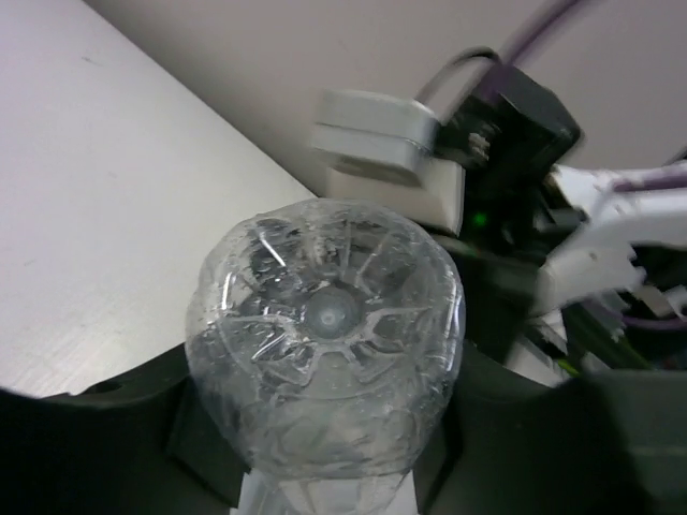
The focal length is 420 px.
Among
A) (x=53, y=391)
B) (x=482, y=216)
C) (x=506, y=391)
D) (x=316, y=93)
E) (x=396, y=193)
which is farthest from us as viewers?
(x=316, y=93)

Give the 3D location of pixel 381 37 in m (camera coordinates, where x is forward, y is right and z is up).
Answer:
(0.614, 0.052, 0.334)

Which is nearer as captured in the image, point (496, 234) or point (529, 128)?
point (529, 128)

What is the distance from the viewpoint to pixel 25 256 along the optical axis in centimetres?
38.9

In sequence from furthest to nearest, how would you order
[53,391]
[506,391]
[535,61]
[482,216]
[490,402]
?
[535,61] → [53,391] → [482,216] → [506,391] → [490,402]

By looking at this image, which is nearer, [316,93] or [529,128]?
[529,128]

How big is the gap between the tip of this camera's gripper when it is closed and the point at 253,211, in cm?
50.3

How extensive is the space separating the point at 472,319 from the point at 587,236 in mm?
157

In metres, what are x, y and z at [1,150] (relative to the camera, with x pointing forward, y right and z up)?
(0.431, -0.358, 0.117)

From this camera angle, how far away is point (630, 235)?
0.323 meters

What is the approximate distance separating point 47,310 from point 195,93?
1.647 feet

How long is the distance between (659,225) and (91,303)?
0.505 metres

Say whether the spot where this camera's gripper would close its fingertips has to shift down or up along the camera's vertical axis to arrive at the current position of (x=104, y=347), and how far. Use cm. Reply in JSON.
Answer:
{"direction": "down", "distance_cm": 6.2}

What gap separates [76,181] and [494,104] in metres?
0.458

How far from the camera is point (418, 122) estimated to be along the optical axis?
159mm

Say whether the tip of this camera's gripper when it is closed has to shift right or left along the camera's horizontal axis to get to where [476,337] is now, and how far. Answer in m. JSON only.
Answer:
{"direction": "right", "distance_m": 0.071}

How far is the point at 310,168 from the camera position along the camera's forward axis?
0.777 m

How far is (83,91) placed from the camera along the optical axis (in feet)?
1.779

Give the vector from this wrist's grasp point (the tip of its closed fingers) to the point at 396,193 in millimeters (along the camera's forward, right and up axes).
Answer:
(44, 29, 48)

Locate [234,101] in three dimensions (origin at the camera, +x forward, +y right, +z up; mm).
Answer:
(733, -196, 284)

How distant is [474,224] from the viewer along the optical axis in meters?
0.246

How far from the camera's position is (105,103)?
0.556 metres

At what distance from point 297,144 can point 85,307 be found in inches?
18.36

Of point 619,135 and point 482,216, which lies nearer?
point 482,216

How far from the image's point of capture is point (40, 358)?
35.3 cm

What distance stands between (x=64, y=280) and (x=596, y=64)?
0.702 m

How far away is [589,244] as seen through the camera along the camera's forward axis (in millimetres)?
312
